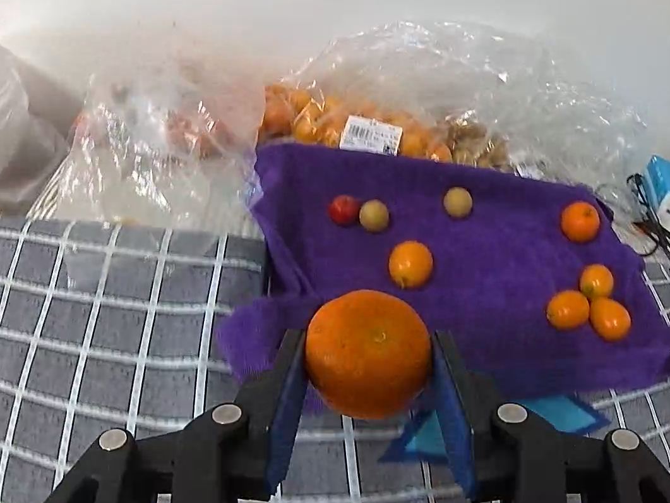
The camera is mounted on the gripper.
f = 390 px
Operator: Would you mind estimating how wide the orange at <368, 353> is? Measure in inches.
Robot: Approximately 1.4in
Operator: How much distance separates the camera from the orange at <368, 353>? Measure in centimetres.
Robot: Approximately 10.1cm
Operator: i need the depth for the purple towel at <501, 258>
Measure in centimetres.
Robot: Approximately 32.0cm
